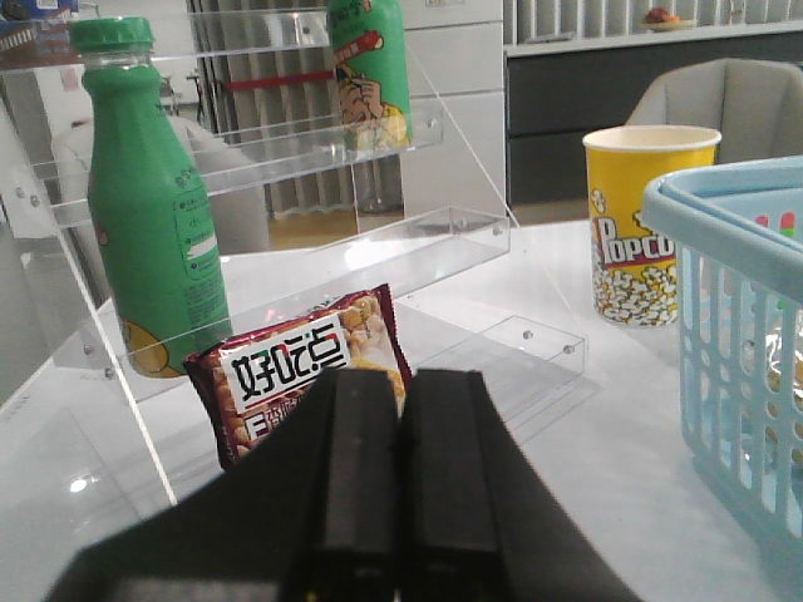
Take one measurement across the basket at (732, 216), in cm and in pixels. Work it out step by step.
True size ≈ 20.8 cm
Edges: (722, 166), (722, 499)
Size in the image = 499 - 166 = 333 px
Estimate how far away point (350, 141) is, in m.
0.513
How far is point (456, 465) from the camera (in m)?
0.083
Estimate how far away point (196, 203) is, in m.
0.362
